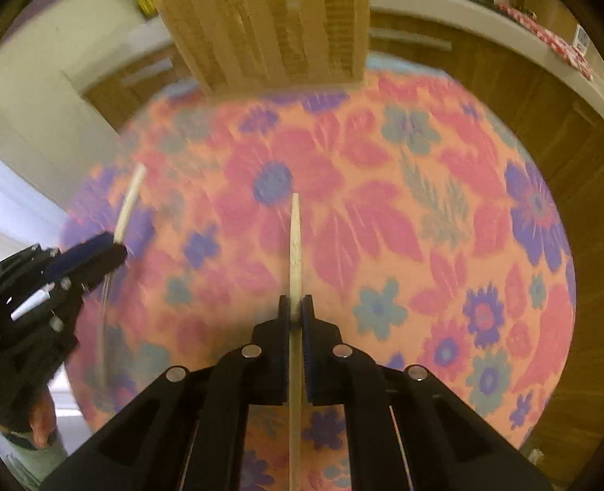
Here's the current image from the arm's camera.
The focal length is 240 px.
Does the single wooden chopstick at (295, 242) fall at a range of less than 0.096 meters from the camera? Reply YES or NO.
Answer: NO.
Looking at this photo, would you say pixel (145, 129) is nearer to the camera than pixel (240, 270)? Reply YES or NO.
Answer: NO.
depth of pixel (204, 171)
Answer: ~0.191 meters.
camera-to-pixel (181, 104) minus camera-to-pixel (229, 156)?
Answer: ~0.041 meters.
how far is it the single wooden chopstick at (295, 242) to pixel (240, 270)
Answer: ~0.042 meters.
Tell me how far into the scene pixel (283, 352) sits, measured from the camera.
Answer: ~0.080 meters.
